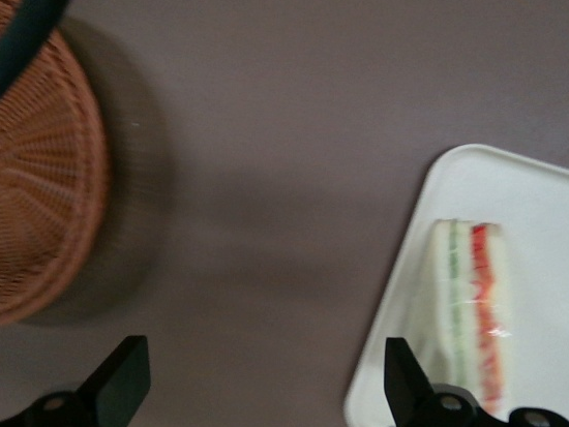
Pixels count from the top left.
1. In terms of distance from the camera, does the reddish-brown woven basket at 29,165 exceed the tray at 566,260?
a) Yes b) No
a
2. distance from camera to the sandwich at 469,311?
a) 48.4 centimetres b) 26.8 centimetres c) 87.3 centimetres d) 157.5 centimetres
b
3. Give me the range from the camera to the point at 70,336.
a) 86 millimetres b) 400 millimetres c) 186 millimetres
b
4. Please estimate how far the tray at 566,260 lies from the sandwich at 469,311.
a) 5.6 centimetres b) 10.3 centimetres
b
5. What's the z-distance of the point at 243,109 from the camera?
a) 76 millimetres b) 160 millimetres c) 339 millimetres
c
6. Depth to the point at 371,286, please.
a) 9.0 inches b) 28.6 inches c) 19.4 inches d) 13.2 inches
d
